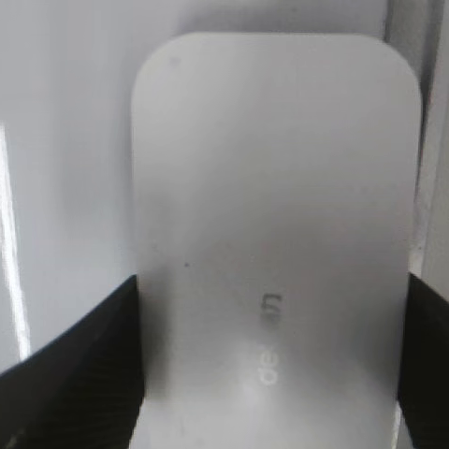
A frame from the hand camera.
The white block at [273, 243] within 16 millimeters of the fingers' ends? No.
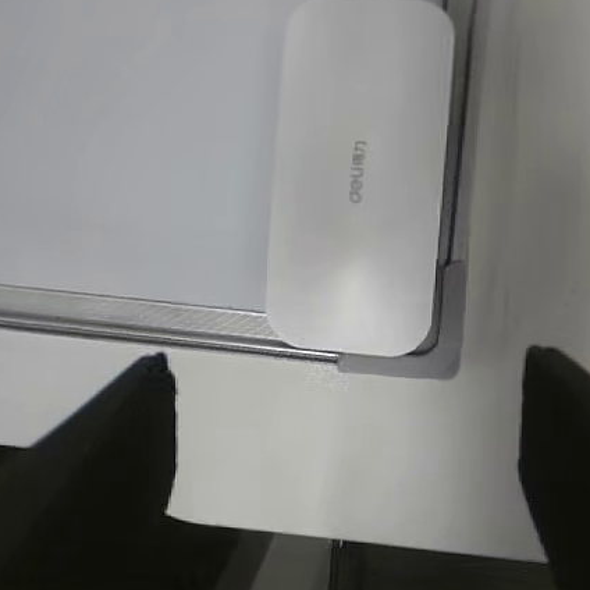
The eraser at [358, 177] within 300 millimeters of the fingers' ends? Yes.
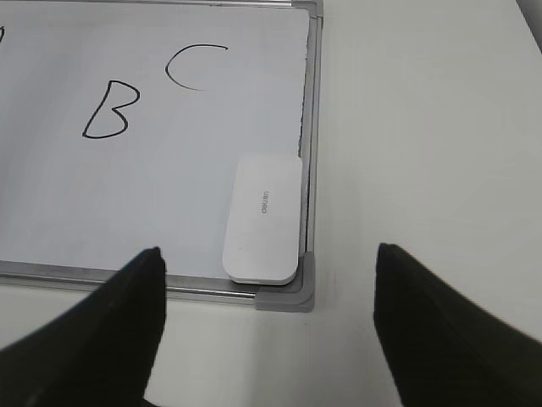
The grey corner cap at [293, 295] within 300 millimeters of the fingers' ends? Yes.
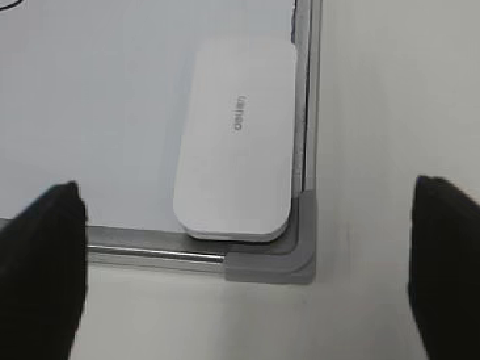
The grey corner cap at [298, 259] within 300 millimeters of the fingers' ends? Yes.
